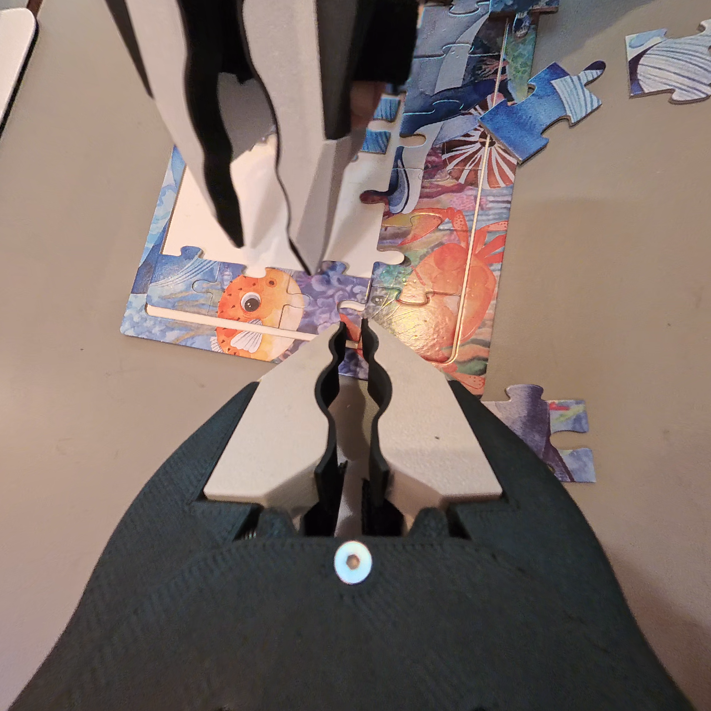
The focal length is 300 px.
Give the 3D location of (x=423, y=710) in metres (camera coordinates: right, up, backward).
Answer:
(0.008, -0.043, -0.036)

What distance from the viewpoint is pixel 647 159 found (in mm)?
139

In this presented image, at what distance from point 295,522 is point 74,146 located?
320mm

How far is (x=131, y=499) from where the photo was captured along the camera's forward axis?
0.171 metres

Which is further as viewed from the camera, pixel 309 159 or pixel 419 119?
pixel 419 119

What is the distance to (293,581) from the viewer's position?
0.047m

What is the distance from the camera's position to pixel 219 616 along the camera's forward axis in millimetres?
43

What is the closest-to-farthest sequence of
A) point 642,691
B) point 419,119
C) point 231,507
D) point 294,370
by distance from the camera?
point 642,691, point 231,507, point 294,370, point 419,119

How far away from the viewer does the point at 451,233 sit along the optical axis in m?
0.154

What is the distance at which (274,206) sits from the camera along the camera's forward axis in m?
0.180

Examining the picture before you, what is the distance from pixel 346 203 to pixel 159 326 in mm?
136

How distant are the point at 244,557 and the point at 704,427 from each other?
0.173 metres

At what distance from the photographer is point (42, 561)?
177 millimetres

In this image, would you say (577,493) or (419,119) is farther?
(419,119)

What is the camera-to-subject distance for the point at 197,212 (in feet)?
0.630

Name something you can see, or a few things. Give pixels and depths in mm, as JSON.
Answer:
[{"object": "puzzle tray", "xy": [496, 246], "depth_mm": 148}]

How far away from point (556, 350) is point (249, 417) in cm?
13.3

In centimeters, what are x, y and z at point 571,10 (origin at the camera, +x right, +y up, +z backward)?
(11.4, 18.3, -15.8)
